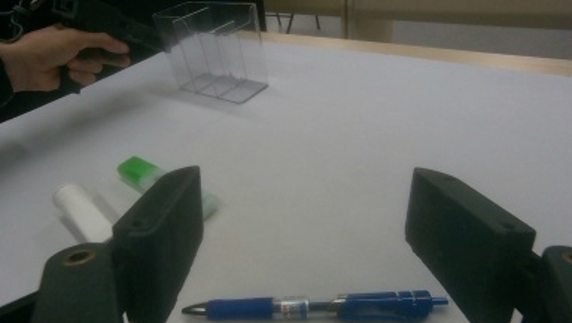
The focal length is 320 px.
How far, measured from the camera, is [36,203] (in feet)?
0.967

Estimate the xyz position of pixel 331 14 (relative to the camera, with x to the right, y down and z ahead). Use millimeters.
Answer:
(259, -848, 1876)

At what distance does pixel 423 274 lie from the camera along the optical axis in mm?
196

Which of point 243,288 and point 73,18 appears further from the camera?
point 73,18

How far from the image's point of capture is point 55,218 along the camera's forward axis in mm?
274

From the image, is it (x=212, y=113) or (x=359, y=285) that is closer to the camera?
(x=359, y=285)

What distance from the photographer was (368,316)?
0.174 metres

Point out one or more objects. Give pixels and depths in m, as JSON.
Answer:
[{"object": "blue pen", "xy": [316, 307], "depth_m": 0.178}]

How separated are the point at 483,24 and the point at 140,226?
5.800 feet

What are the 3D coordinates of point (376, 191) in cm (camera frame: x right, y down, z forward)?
(7.0, 2.3, 25.5)

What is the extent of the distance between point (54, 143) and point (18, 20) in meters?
0.144

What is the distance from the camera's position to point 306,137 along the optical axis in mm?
326

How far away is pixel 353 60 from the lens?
463mm

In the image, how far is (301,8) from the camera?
6.489 ft

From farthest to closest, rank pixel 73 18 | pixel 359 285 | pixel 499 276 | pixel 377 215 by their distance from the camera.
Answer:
pixel 73 18 → pixel 377 215 → pixel 359 285 → pixel 499 276

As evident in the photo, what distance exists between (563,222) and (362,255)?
131 mm

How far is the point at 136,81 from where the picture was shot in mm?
507

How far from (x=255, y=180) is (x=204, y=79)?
199 millimetres
